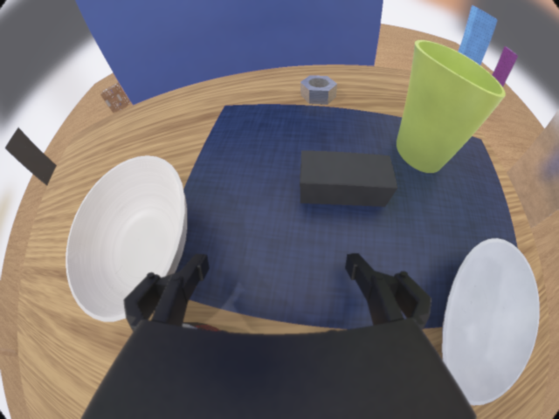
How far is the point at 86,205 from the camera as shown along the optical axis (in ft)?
0.48

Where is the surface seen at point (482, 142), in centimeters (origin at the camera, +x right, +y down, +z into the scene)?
(27.7, -9.1, 18.7)

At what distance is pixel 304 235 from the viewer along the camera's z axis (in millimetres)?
159

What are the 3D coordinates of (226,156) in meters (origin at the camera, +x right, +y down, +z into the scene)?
(-0.052, -0.052, 0.204)

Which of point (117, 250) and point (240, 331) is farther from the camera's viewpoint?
point (117, 250)

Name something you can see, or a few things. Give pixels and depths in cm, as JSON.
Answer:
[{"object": "nut", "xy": [318, 93], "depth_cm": 21.7}, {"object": "box", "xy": [346, 178], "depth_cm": 14.3}, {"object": "bowl", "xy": [125, 234], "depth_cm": 17.0}, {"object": "cup", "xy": [444, 105], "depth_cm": 10.5}]

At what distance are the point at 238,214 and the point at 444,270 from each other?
176mm

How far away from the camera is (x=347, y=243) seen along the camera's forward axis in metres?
0.15

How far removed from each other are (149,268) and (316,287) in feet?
0.44

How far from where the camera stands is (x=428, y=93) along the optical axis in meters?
0.11

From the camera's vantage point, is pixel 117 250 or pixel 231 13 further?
pixel 231 13

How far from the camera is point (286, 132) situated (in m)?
0.21

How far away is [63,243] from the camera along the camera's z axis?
0.18m

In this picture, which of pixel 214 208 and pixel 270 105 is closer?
pixel 214 208

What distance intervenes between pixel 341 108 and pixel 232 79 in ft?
0.57

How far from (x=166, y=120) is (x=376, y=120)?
27.2 centimetres

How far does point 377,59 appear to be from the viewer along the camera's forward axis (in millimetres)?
1886

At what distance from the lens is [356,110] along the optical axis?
0.724ft
